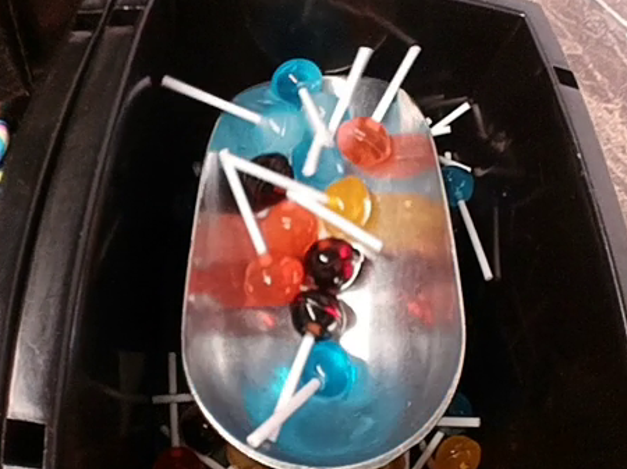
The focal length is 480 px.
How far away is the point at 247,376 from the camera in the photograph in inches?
4.10

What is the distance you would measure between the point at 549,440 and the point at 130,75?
0.412ft

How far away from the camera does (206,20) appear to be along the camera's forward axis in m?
0.12

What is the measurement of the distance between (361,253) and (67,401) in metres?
0.08

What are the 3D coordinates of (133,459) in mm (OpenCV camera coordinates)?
(-42, 52, 96)

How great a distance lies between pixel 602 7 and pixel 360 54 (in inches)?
12.45

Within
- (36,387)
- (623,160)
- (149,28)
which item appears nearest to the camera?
(36,387)

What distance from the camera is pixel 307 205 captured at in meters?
0.12

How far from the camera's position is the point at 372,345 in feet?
0.39

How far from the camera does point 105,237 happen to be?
0.263ft

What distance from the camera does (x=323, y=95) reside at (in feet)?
0.44

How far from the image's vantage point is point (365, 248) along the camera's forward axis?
0.13 metres

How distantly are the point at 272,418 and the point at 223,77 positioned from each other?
10.0 centimetres

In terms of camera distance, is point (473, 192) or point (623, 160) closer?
point (473, 192)

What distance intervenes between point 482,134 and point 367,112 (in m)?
0.04

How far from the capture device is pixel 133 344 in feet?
0.33

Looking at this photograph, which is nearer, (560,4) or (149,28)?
(149,28)

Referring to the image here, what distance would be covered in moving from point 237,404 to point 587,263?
8.3cm

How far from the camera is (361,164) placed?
0.426ft

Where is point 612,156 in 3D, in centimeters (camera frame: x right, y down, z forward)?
(16.8, -4.5, 23.1)

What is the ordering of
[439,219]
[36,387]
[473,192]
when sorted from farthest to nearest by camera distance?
[473,192] → [439,219] → [36,387]

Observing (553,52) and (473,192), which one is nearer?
(553,52)

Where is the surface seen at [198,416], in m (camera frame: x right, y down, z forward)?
(-0.032, 0.050, 0.123)
